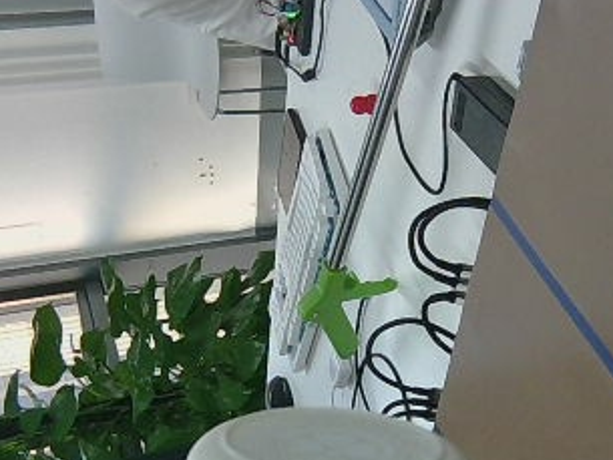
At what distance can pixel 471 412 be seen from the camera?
0.714 metres

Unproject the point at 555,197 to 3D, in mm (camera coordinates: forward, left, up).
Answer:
(558, -149, 19)

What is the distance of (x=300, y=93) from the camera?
127.3 cm

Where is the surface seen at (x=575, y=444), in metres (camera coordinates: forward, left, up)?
(0.570, -0.169, -0.135)

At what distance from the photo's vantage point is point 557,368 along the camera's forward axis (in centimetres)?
58.1

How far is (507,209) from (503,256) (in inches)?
1.34

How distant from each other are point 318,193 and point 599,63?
0.697 m

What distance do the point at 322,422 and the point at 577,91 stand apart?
38.5 centimetres

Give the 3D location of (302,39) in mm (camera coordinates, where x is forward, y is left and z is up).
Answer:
(1209, 4, 240)

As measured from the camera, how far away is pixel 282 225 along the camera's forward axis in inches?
55.25

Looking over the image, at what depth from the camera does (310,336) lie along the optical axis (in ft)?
4.483

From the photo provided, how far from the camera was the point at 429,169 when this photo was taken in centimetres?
90.9

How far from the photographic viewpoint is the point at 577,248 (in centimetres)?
54.2

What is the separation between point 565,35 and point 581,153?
2.61 inches

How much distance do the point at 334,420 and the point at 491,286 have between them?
1.576 ft

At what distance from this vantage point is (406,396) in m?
0.997

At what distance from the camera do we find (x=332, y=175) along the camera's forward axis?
1.140 m
